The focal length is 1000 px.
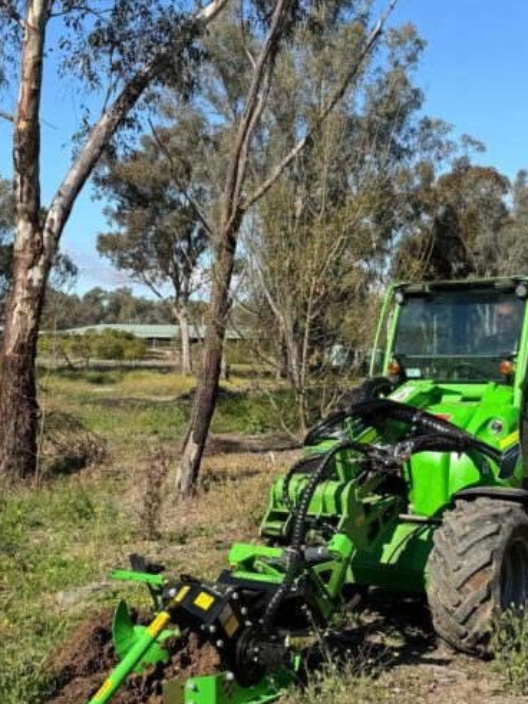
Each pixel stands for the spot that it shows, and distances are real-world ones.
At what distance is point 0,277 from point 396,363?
165 feet

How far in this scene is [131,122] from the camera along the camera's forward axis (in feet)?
49.8

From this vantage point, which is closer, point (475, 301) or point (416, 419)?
point (416, 419)

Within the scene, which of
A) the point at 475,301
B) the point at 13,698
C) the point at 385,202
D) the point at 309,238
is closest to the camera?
the point at 13,698

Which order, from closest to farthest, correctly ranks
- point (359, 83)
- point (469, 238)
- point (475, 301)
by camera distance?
point (475, 301) → point (359, 83) → point (469, 238)

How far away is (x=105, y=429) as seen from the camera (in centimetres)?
2114

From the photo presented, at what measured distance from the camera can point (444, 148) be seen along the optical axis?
125 feet

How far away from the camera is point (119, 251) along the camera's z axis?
49.1 m

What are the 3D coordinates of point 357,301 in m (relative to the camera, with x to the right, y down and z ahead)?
(1.39, -0.75, 14.70)

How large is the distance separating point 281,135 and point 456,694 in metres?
24.6

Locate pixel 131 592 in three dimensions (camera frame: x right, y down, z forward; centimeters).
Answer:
(-107, 194, 814)

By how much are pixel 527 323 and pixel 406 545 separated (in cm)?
209

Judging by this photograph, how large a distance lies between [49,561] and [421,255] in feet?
27.7

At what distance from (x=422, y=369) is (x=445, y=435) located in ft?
4.53

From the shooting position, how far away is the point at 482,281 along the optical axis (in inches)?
311

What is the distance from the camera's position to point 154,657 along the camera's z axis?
5.57 metres

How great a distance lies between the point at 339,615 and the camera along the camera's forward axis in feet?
20.6

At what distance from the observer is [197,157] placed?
113 feet

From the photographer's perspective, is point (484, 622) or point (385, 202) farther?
point (385, 202)

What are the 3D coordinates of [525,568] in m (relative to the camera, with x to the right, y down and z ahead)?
(1.75, 1.45, 6.71)

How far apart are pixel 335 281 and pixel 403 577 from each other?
25.3ft

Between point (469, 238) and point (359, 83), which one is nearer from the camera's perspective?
point (359, 83)

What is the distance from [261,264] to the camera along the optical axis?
47.5ft
